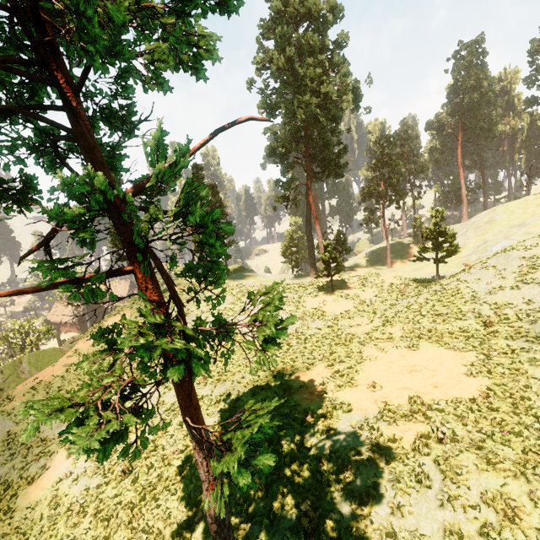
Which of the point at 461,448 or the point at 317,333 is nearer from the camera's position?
the point at 461,448

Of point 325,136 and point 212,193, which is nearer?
point 325,136

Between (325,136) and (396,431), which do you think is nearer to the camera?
(396,431)

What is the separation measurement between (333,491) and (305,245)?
59.2 m

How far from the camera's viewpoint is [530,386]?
1165cm

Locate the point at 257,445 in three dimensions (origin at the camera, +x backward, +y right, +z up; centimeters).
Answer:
(-288, -13, -187)

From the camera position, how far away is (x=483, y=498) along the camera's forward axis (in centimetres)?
757

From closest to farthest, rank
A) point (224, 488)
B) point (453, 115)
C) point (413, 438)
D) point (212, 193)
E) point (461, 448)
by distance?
point (224, 488)
point (461, 448)
point (413, 438)
point (212, 193)
point (453, 115)

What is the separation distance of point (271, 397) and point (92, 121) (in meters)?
14.5

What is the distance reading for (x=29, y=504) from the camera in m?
14.4

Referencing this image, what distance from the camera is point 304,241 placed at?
6631 cm

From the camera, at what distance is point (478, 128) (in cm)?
5444

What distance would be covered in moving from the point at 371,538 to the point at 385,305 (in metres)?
19.3

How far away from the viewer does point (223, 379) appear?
18719 millimetres

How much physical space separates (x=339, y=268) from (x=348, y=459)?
22.6 m

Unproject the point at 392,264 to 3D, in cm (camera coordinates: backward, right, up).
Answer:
(-5316, 2417, 108)

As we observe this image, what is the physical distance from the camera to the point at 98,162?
5215mm

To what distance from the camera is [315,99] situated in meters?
32.2

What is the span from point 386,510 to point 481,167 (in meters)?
78.1

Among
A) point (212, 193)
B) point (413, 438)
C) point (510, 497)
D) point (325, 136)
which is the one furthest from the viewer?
point (212, 193)

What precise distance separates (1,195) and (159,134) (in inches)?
247

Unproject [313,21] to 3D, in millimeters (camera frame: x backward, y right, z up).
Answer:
(-32844, 5286, 30227)

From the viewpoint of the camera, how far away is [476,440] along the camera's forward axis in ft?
30.5
